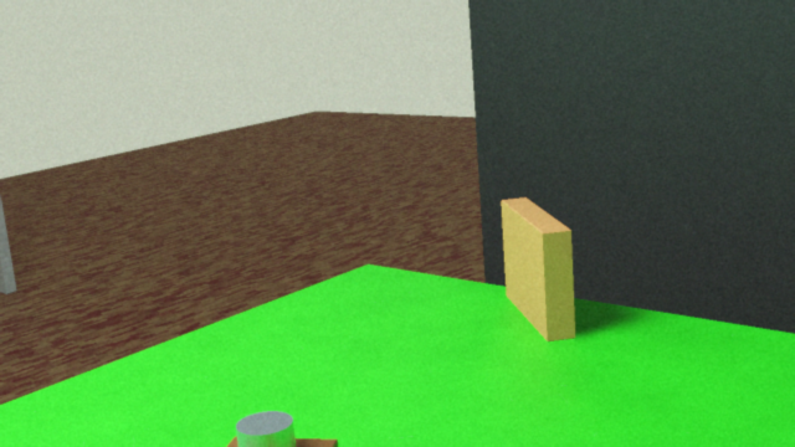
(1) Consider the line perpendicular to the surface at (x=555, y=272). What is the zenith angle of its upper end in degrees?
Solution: 90°
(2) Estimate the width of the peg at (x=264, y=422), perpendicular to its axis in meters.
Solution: 0.029 m
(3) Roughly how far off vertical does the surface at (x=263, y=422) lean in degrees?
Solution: 90°
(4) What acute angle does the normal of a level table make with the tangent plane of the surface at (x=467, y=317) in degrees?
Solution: 90°
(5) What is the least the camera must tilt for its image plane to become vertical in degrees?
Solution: 14°
